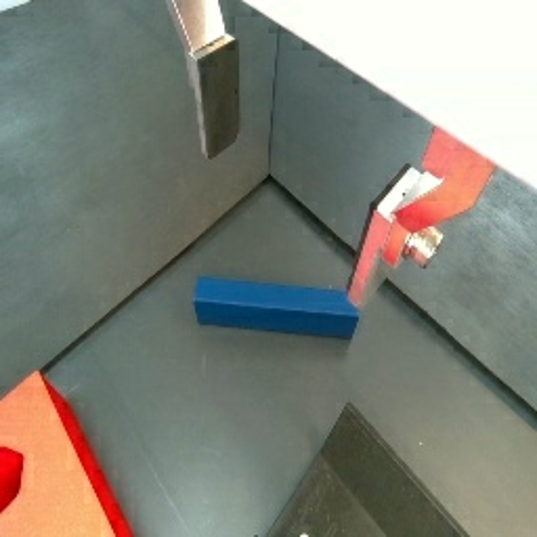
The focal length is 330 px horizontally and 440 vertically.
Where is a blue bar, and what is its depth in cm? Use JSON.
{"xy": [217, 301], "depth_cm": 29.6}
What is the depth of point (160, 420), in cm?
27.9
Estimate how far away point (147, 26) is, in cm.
32.7
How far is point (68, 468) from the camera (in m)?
0.214
